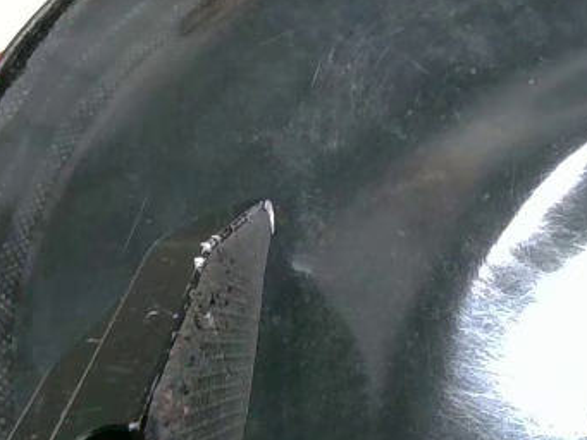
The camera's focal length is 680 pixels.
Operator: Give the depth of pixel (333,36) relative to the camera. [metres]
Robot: 0.127 metres from the camera.
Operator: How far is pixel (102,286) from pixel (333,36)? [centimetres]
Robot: Close to 6.1 centimetres.
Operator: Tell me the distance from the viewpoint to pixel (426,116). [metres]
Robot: 0.117 metres.
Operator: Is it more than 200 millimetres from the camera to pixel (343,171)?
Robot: No.
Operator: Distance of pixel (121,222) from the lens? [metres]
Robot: Depth: 0.117 metres.
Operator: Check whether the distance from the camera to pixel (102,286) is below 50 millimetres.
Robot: No.
